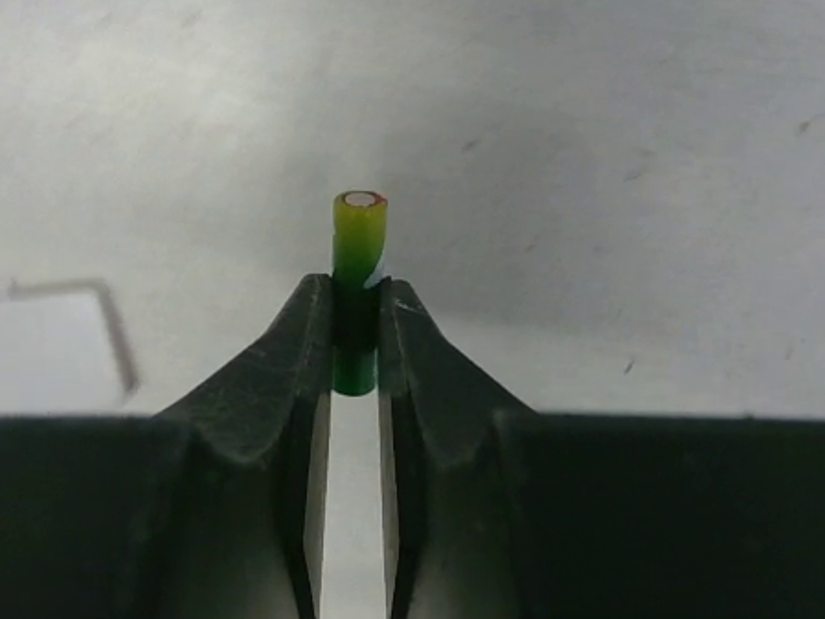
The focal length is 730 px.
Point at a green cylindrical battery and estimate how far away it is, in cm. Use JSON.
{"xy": [359, 210], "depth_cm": 12.8}
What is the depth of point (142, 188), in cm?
15.9
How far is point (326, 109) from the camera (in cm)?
15.1
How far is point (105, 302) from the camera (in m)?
0.172
